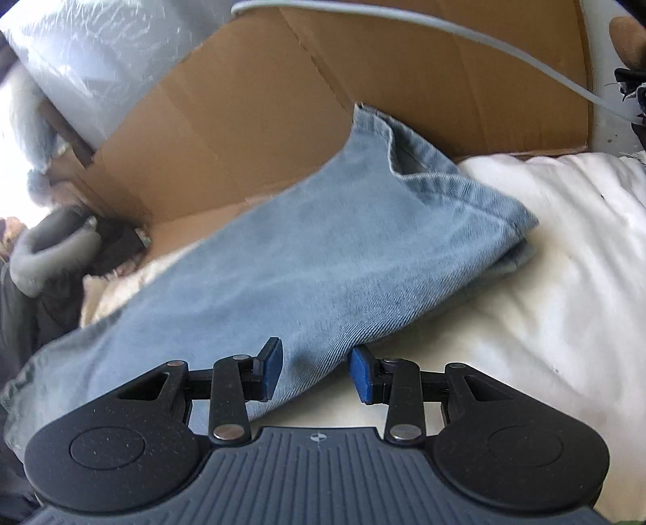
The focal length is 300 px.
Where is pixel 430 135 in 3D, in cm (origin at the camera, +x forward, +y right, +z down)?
(24.2, 9.5, -12.9)

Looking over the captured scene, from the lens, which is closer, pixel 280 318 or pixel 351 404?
pixel 351 404

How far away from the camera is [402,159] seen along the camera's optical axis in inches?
9.26

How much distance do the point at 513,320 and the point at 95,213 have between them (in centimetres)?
80.7

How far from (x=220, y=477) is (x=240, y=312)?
17.8cm

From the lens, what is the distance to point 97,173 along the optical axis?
46.5 centimetres

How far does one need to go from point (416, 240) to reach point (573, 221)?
0.11 metres

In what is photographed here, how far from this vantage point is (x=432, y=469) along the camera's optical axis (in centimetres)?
4.7

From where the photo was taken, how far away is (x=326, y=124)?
271 millimetres

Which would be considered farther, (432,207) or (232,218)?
(232,218)

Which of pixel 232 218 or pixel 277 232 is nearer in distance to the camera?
pixel 277 232

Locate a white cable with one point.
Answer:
[442,26]

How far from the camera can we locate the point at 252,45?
214mm

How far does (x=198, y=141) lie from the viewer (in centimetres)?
34.5

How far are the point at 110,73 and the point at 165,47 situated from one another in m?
0.12

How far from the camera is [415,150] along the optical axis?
0.23 m

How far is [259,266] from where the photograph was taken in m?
0.26

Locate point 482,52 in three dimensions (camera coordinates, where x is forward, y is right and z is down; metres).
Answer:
(0.155, 0.117, -0.167)

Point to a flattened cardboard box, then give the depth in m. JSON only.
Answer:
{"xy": [282, 101], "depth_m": 0.262}
